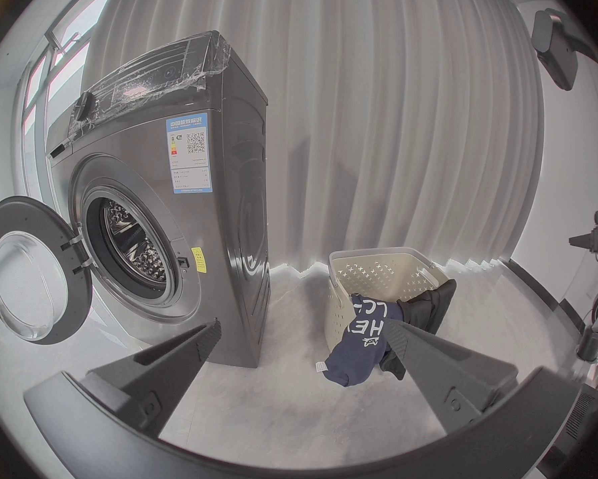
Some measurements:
Input: What distance separates the point at (320, 195) from the camera? Use mm. Roughly is fine. Digits only.
Output: 860
Input: checking depth order, the point at (259, 283) or the point at (443, 248) nearer the camera?
Output: point at (259, 283)
Input: Compute the depth difference, the point at (301, 259) minus the point at (385, 93). Use mm. Roughly is fine. Digits only.
Output: 389
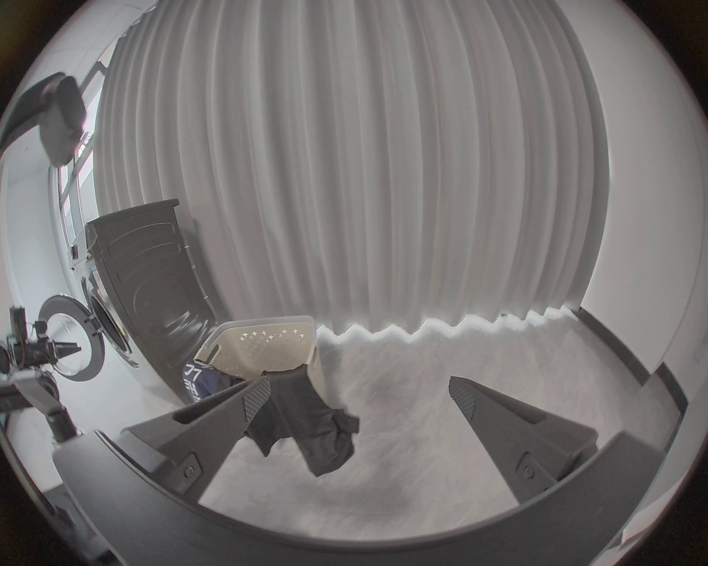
Input: What distance separates the point at (484, 139) from the camera? Use mm. Roughly is fine. Digits only.
Output: 548
Input: checking depth order, the point at (392, 136) or the point at (490, 376) nearer the camera?
Output: point at (392, 136)
Input: Compute the depth difference, the point at (377, 300) minus the point at (415, 244). Use mm. Roughly is fine. Digits only.
Output: 159
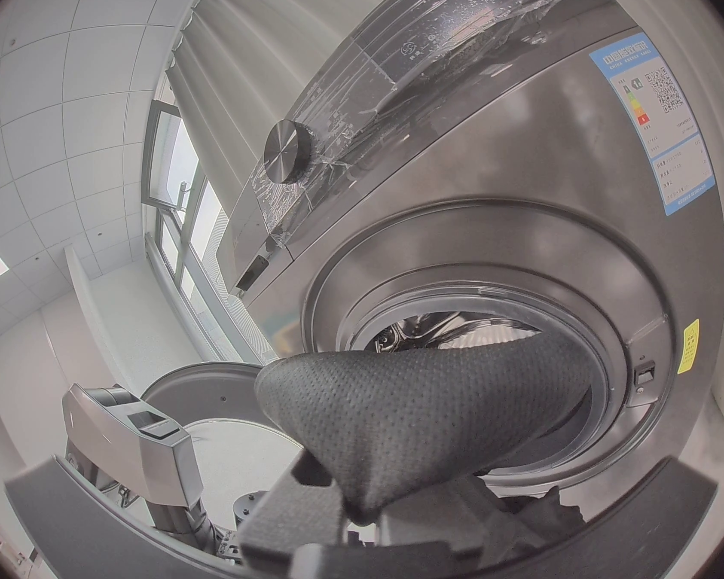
Input: What distance separates the point at (314, 337) from the camera? Use mm. Roughly is fine. Digits only.
Output: 320
Input: checking depth order, the point at (186, 341) or the point at (234, 226) nearer the camera?
Output: point at (234, 226)
Input: Compute the depth difference, the point at (212, 133) minus the point at (494, 199). Use mm. Roughly is fine. Digits only.
Output: 783
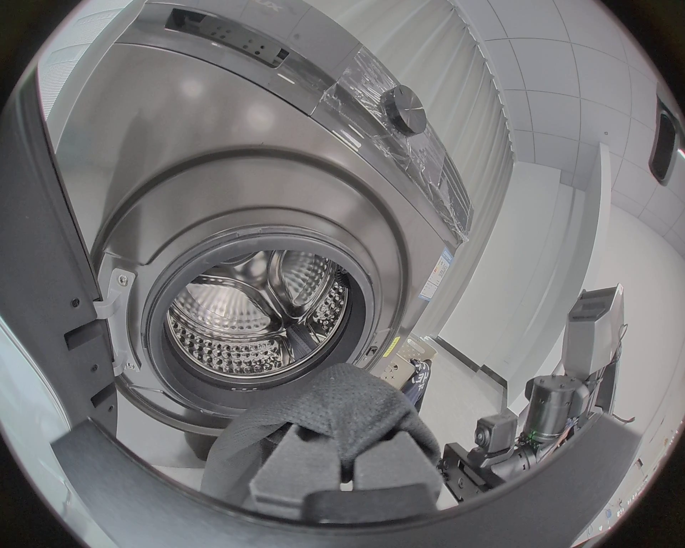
Input: What distance separates the point at (358, 245) from the camera? Use mm. Roughly is fine. Digits only.
Output: 244
Input: checking depth order, the point at (445, 352) or the point at (344, 195) nearer the camera?
Output: point at (344, 195)
